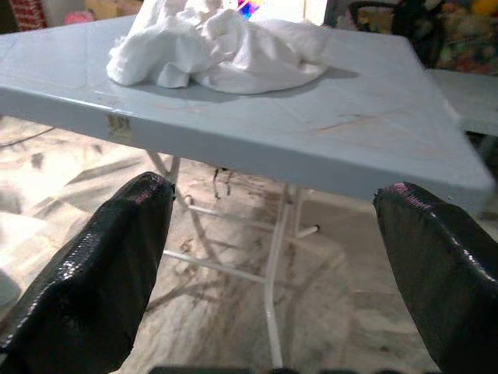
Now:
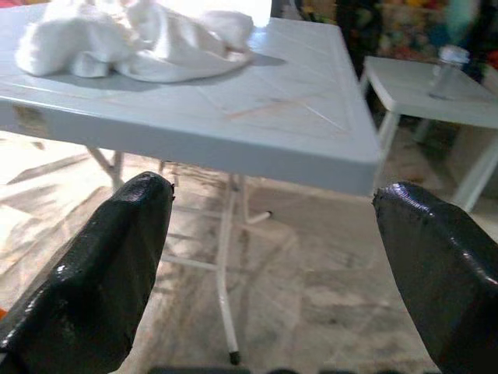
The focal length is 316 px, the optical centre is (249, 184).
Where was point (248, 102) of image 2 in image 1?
[330, 116]
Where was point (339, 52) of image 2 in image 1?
[412, 65]
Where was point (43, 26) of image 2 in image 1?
[133, 39]
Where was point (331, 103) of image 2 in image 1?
[417, 120]
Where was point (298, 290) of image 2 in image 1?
[346, 311]
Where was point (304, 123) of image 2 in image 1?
[394, 141]
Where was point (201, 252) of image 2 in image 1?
[246, 263]
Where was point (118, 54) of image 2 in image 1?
[201, 65]
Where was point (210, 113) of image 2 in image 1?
[293, 127]
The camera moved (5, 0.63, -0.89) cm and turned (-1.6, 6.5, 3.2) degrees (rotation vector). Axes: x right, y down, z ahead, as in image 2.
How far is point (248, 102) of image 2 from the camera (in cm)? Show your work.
Same point in image 1: (330, 116)
Lens distortion: small
With the camera's turn undone = (330, 116) rotated by (1.6, -6.5, -3.2) degrees = (289, 105)
Shift in x = 289 - 248 = 41 px
Pixels from centre = 289 - 249 = 40 px
Depth = (focal length * move right - pixels from centre * move ahead) / shift = (316 * 5 - 40 * (-0.89)) / 41 = (1580 - (-35.6)) / 41 = 1615.6 / 41 = 39.4 cm
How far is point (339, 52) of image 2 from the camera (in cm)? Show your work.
Same point in image 1: (412, 65)
Lens distortion: small
With the camera's turn undone = (412, 65) rotated by (1.6, -6.5, -3.2) degrees = (364, 53)
Shift in x = 364 - 339 = 25 px
Pixels from centre = 364 - 249 = 115 px
Depth = (focal length * move right - pixels from centre * move ahead) / shift = (316 * 5 - 115 * (-0.89)) / 25 = (1580 - (-102.35)) / 25 = 1682.35 / 25 = 67.3 cm
